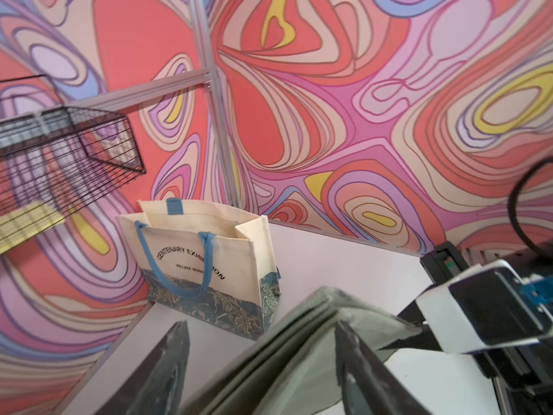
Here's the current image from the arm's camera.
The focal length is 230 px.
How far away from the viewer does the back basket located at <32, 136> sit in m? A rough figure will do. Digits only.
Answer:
0.32
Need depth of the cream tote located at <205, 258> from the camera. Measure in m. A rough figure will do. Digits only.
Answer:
0.42
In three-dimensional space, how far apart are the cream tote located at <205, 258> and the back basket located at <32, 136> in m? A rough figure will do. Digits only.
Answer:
0.32
